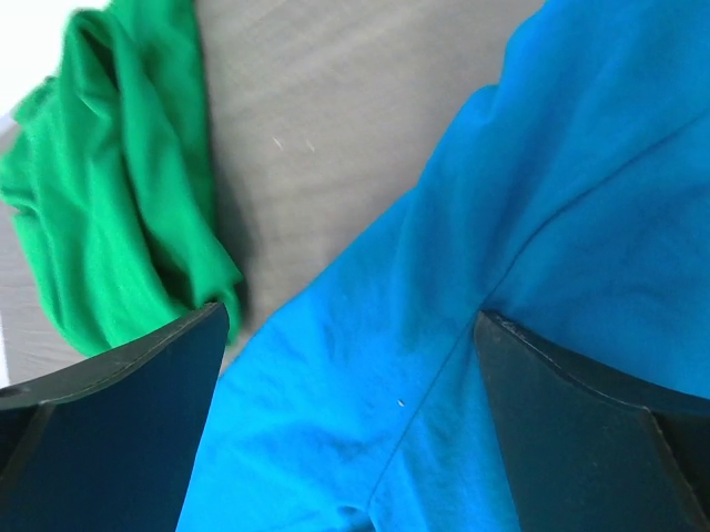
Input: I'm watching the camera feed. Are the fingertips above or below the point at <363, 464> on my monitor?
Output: above
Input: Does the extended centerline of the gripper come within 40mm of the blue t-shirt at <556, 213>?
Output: no
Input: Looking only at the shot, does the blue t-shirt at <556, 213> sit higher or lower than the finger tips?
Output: higher
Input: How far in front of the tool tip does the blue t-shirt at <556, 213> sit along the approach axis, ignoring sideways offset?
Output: about 0.5in
